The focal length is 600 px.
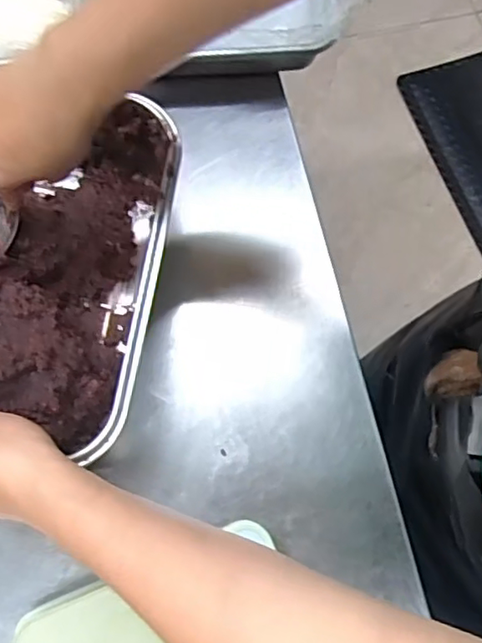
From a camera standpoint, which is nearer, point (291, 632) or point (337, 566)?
point (291, 632)

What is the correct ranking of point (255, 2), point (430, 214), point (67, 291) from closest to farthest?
point (255, 2) < point (67, 291) < point (430, 214)

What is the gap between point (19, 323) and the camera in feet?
1.366

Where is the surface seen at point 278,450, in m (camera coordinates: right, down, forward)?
(0.029, 0.102, 0.464)

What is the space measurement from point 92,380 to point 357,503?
0.223m

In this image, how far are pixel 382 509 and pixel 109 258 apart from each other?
0.297 m

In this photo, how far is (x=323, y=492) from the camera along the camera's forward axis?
18.07 inches

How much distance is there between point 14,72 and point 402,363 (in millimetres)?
497

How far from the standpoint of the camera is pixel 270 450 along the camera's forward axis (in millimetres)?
463

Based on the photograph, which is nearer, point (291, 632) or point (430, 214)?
point (291, 632)

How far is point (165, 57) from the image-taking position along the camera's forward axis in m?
0.340

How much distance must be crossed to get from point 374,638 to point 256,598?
0.172 feet

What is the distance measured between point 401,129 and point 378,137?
0.064 metres

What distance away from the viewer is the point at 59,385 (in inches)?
15.86

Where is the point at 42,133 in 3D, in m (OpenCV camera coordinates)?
(-0.123, -0.115, 0.371)

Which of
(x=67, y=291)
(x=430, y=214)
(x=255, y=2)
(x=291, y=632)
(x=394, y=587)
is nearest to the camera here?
(x=291, y=632)

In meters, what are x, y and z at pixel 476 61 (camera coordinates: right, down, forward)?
(0.623, -0.686, 1.671)

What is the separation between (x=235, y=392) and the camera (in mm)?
477

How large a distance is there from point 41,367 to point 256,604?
0.714 feet

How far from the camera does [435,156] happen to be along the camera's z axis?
158.0 cm

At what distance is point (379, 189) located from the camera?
155.8 cm

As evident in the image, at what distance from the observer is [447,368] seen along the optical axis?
40.6cm

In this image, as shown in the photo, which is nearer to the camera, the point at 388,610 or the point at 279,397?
the point at 388,610
